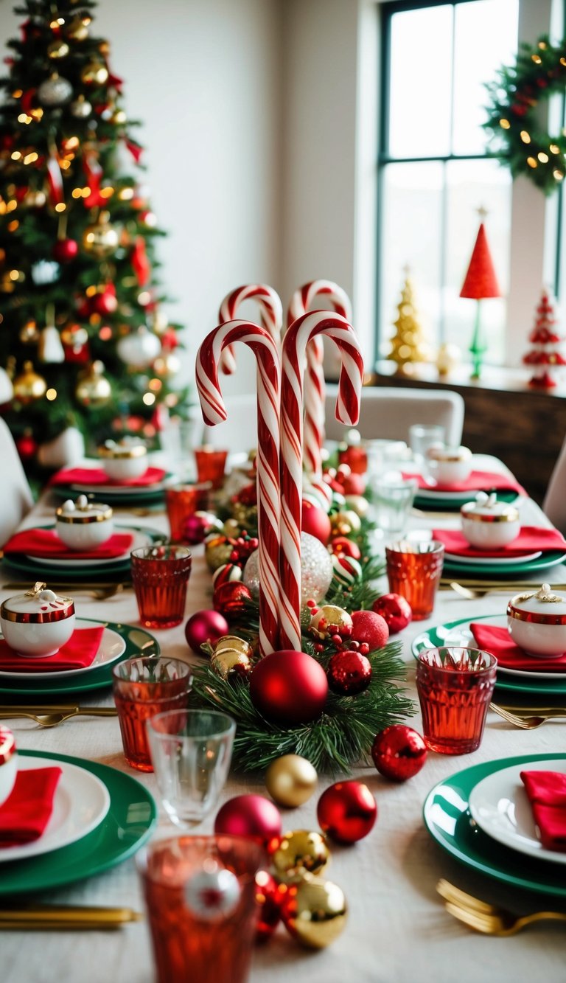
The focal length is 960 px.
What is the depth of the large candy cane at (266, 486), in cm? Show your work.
Edge pixels: (264, 328), (262, 648)
Actual span ≈ 35.9 cm
Span in the image = sqrt((264 - 262)^2 + (648 - 328)^2) = 320 px
Distance = focal length * actual span / span in the image = 960 * 35.9 / 320 = 107.7 cm
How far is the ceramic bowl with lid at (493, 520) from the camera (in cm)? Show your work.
Edge pixels: (460, 521), (520, 521)
Actual span ≈ 9.9 cm
Span in the image = 520 - 460 = 60 px
Distance = focal length * actual span / span in the image = 960 * 9.9 / 60 = 158.4 cm
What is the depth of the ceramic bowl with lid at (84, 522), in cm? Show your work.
Edge pixels: (55, 523), (113, 523)
Actual span ≈ 9.8 cm
Span in the image = 113 - 55 = 58 px
Distance = focal length * actual span / span in the image = 960 * 9.8 / 58 = 162.2 cm
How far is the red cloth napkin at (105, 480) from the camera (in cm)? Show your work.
Edge pixels: (51, 478), (166, 476)
Actual span ≈ 26.2 cm
Span in the image = sqrt((166 - 51)^2 + (478 - 476)^2) = 115 px
Distance = focal length * actual span / span in the image = 960 * 26.2 / 115 = 218.7 cm
